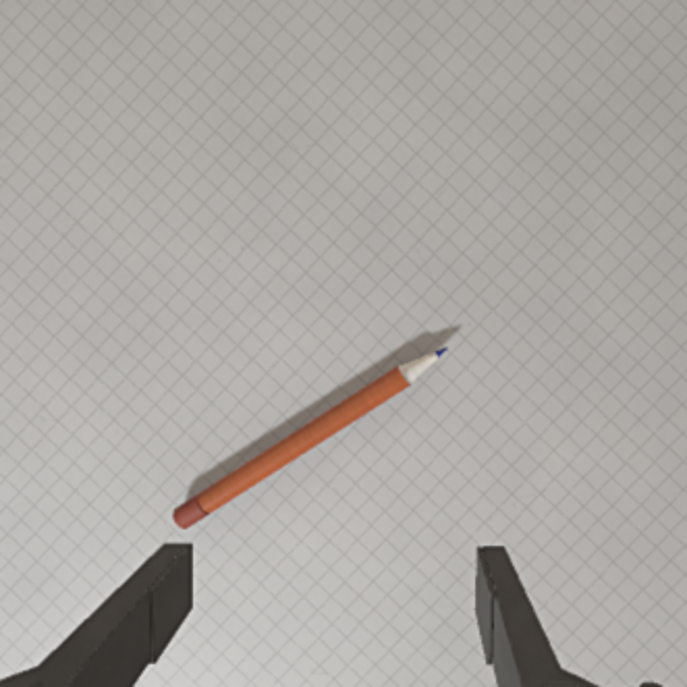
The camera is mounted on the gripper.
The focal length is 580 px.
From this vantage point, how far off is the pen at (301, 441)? Approximately 256mm.
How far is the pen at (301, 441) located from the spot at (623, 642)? Estimated: 170mm.
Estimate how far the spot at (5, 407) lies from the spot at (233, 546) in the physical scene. The distance is about 121mm.
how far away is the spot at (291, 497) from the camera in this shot The camera is 270mm from the spot at (291, 497).
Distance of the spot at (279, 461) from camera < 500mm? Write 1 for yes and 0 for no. 1
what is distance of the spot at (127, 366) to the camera It's about 278mm away.
